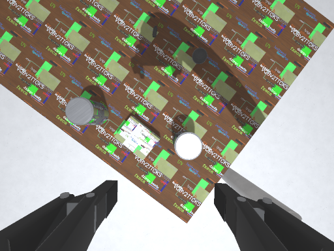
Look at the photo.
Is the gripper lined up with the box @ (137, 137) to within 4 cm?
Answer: no
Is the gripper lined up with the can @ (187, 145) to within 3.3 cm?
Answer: no
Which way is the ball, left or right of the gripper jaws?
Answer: right
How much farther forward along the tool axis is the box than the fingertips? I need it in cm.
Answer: around 33.2 cm
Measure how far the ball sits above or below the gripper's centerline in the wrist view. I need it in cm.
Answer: 25.8 cm up
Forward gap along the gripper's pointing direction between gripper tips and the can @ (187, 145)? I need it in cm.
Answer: around 26.4 cm
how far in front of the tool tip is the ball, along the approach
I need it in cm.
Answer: around 33.2 cm
